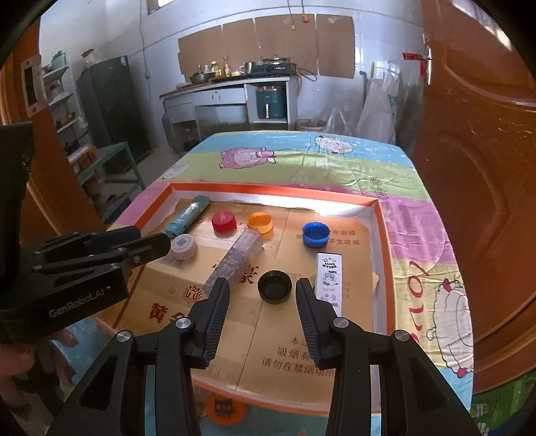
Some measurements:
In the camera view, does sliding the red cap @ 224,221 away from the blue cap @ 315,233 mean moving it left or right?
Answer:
Left.
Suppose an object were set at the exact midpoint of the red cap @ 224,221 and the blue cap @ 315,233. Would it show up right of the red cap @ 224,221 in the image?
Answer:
Yes.
